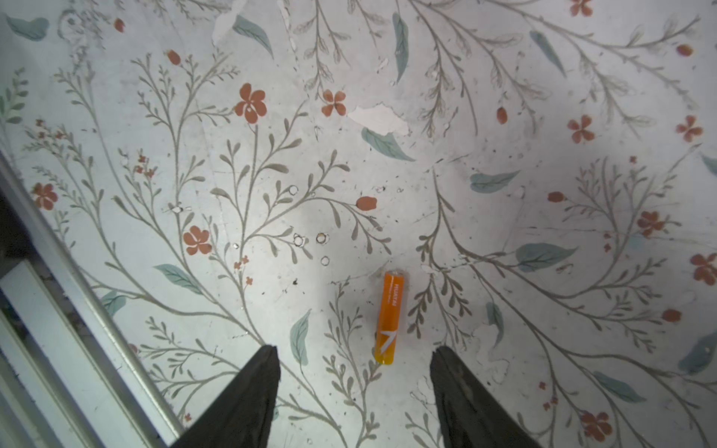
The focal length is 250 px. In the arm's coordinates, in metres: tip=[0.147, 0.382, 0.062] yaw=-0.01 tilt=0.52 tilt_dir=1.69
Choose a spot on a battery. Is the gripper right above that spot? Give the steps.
Battery: at (389, 314)
Going straight down, the gripper lands at: (358, 320)
Gap right in the picture ≈ 0.017 m
Gap up in the picture ≈ 0.006 m
Picture right, in the arm's axes = (cos(yaw), sin(yaw)) = (cos(-0.01), sin(-0.01)) = (1.000, -0.010)
Picture up, in the arm's axes = (-sin(yaw), cos(yaw)) = (0.010, 1.000)
Move = gap right · picture right + gap up · picture up = 0.017 · (1.000, -0.010) + 0.006 · (0.010, 1.000) = (0.017, 0.006) m
Goal = tip + move = (0.147, 0.382) + (0.017, 0.006) = (0.164, 0.388) m
Length of the move = √(0.017² + 0.006²) = 0.018 m
Lined up (within 0.02 m)? 0.018 < 0.02, so yes
